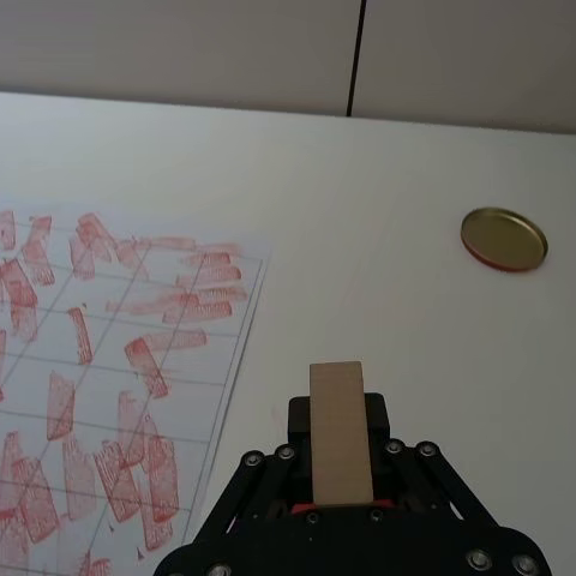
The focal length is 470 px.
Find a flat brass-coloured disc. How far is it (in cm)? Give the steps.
Position in the image: (504, 238)
Edge pixels: (463, 219), (543, 259)
Apparent size = √((543 - 463)² + (259 - 219)²) = 89 px
Physical size ≈ 6.5 cm
Depth = focal length × physical size / apparent size = 470 × 6.5 / 89 = 34.3 cm
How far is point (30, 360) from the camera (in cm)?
25.9
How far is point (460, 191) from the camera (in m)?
0.39
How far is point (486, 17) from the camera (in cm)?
39.0
